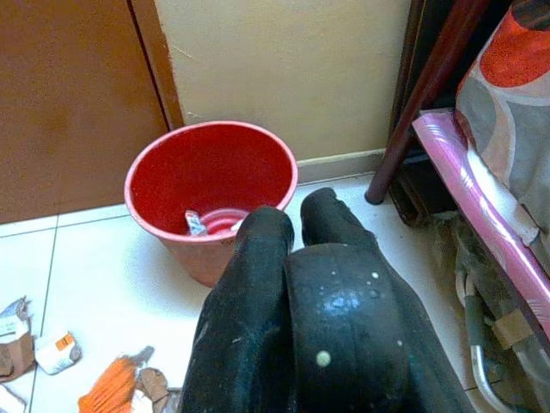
- For the spot at pixel (516, 202) and the spot at pixel (29, 395), whose distance to the camera is larger? Reply in plain English.
- Probably the spot at pixel (29, 395).
- is the spot at pixel (301, 44) further away than 2 meters from cam
- No
- The spot at pixel (194, 85) — depth (m)? Reply in plain English.
- Roughly 0.66 meters from the viewpoint.
- What depth would a depth sensor at the camera report for the spot at pixel (478, 44) (m)? Reply in plain English.
- Roughly 0.55 meters from the viewpoint.
